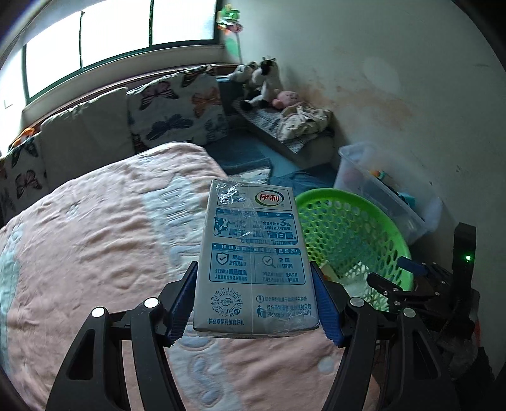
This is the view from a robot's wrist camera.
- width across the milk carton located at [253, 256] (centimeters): 6
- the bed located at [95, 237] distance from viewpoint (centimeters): 25
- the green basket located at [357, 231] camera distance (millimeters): 395
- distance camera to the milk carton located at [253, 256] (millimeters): 107
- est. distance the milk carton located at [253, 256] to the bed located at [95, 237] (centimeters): 31
